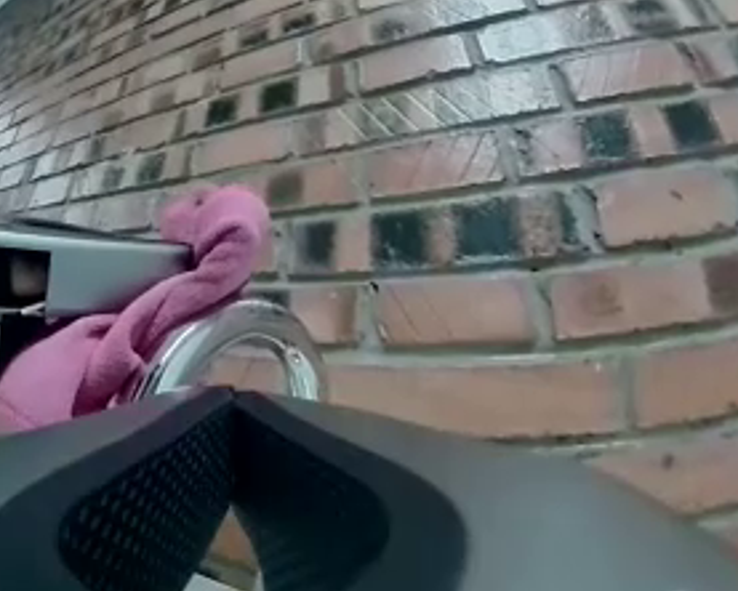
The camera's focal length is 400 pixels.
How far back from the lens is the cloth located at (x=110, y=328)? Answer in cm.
roughly 13.6 cm
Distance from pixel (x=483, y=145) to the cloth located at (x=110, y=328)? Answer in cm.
roughly 31.0 cm
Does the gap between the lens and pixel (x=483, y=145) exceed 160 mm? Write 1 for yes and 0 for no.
1
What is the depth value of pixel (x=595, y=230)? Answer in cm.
roughly 29.8 cm
